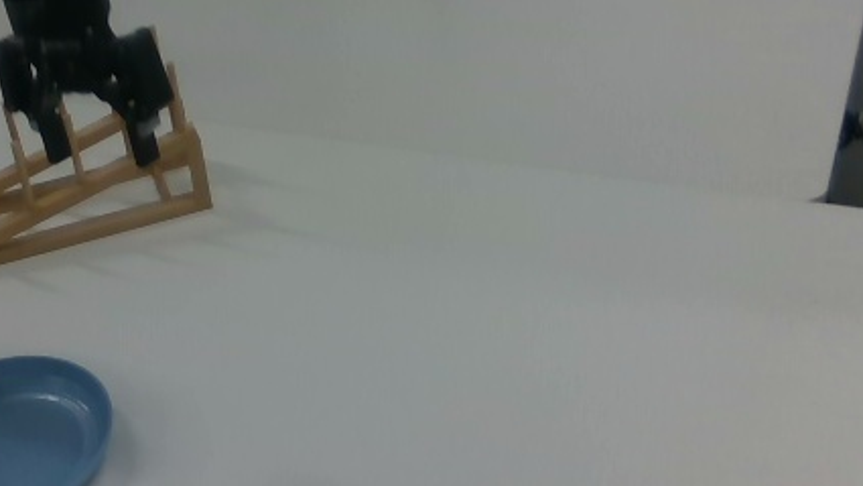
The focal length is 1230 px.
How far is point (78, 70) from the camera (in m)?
0.899
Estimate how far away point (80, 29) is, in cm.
89.0
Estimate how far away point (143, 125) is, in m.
0.906
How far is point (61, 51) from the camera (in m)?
0.911
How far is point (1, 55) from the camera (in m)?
0.948
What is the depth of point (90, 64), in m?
0.901
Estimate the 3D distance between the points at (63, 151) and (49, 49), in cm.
9.7
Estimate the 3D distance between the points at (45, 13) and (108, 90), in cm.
7.2
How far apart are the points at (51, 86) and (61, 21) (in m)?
0.075
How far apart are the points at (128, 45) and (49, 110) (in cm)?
12.6
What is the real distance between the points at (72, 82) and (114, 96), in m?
0.042
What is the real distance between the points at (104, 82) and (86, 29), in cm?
4.4
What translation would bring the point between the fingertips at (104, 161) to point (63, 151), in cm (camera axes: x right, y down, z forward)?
-3.5, -0.9, 2.3
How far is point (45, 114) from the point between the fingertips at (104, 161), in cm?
6.0
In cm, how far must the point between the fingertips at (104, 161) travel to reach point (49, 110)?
6.1
